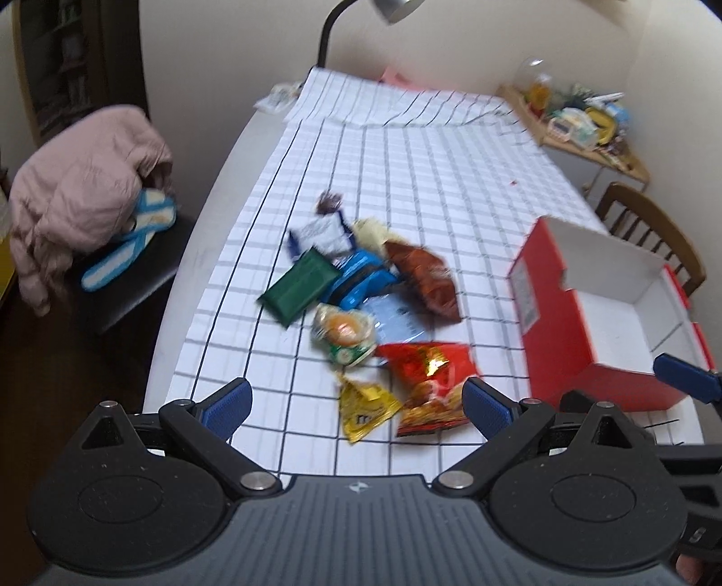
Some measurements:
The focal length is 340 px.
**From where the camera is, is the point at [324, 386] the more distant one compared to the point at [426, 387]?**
yes

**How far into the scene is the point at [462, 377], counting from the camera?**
The estimated depth of the point at [462, 377] from the camera is 273 millimeters.

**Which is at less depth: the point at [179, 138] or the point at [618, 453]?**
The nearer to the camera, of the point at [179, 138] and the point at [618, 453], is the point at [618, 453].

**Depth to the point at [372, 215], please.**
From the viewpoint of this photo, the point at [372, 215] is 499 millimeters away.

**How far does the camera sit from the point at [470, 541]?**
Looking through the camera, the point at [470, 541] is about 42 millimeters away.

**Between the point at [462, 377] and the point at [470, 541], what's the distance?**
The 3D distance between the point at [462, 377] and the point at [470, 541] comes to 243 millimeters.

